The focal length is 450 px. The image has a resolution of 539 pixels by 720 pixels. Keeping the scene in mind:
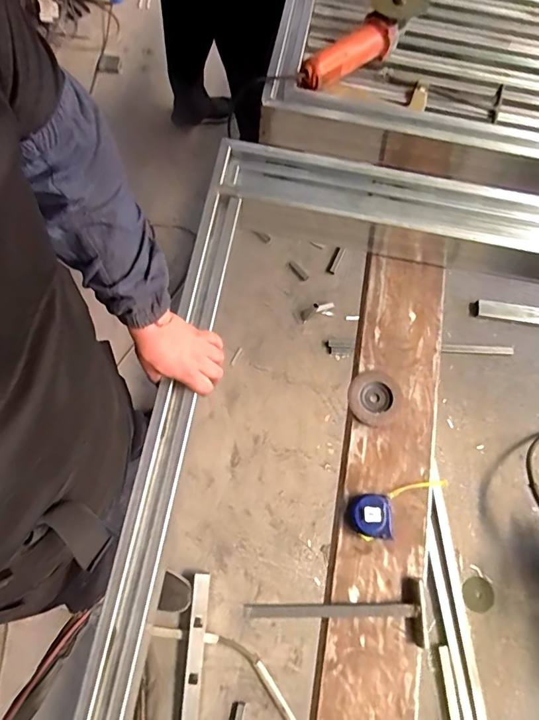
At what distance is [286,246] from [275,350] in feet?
1.219

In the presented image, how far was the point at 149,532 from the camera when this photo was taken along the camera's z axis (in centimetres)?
63.3

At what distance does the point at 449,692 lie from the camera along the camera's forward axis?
1224 mm

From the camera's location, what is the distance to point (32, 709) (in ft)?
2.587

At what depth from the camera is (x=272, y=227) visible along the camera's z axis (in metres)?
0.847

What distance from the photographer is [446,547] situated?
131.3 centimetres

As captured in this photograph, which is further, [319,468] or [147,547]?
[319,468]

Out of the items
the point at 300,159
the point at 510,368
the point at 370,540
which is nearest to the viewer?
the point at 370,540

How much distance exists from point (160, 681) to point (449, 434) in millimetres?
1082

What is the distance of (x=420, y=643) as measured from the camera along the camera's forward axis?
0.672m

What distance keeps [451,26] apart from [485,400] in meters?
1.034

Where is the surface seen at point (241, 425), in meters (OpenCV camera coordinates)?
(-0.088, 0.204, 1.412)

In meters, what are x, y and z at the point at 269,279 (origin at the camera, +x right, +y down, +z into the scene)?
(-0.001, -0.277, 1.553)

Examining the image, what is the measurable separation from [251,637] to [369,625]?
708 mm

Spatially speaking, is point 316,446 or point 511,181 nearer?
point 511,181

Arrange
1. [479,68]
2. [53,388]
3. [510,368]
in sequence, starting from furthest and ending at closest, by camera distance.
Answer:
1. [510,368]
2. [479,68]
3. [53,388]

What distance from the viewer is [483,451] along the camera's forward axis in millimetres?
1420

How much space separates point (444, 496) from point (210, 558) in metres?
0.724

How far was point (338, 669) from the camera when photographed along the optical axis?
0.668 meters

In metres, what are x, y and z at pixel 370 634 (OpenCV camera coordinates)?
(0.152, 0.412, 0.680)

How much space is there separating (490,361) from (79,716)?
141.5cm

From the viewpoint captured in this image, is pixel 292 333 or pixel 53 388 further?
pixel 292 333

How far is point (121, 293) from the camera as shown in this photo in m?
0.547
